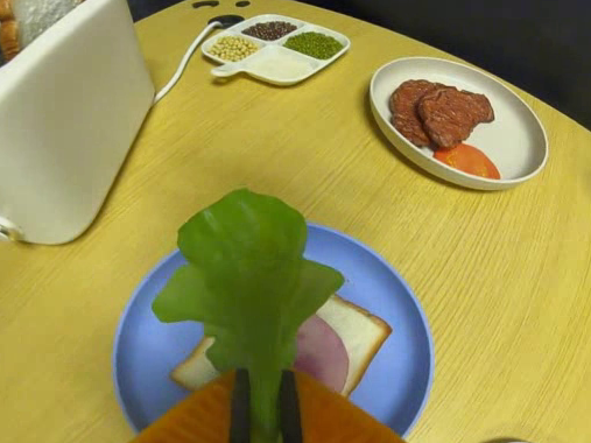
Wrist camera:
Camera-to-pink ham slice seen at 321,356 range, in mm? Its depth is about 210 mm.
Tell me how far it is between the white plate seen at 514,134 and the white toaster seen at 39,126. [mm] Roughly 450 mm.
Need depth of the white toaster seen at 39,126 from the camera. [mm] About 198 mm from the camera.
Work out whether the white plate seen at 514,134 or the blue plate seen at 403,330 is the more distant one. The white plate, by depth.
